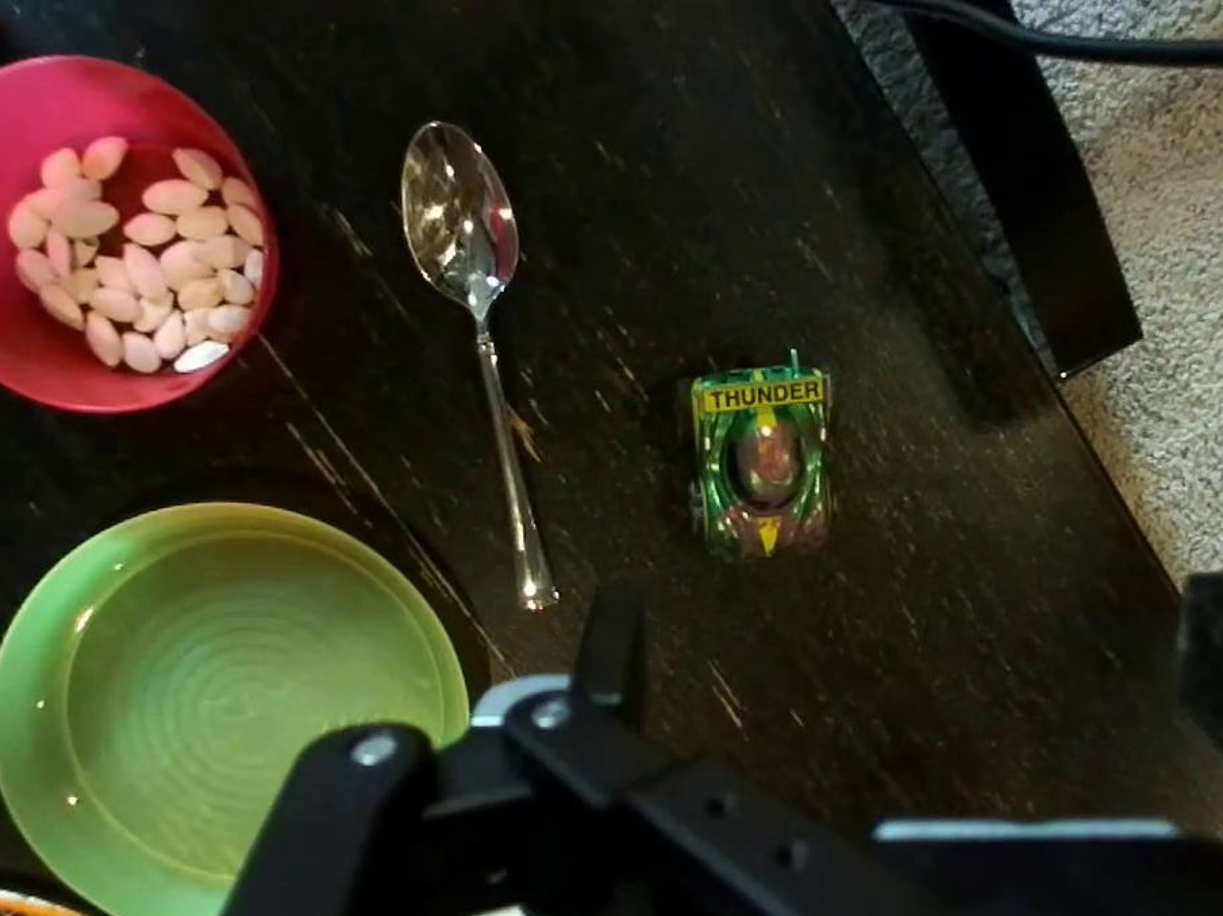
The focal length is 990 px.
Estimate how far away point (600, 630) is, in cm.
13.8
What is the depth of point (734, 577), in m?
0.430
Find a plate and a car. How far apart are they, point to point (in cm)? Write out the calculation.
Plate: at (225, 676), depth ~ 41.3 cm
Car: at (762, 464), depth ~ 37.9 cm
Gap in the image plane ~ 23.9 cm
Depth gap = 41.3 - 37.9 = 3.4 cm
Straight-line distance = sqrt(gap in the image plane**2 + depth gap**2) = sqrt(23.9**2 + 3.4**2) = 24.1 cm
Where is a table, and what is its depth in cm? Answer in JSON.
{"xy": [966, 554], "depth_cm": 43.9}
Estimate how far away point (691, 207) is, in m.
0.409
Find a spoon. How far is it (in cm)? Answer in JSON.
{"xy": [503, 419], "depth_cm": 40.8}
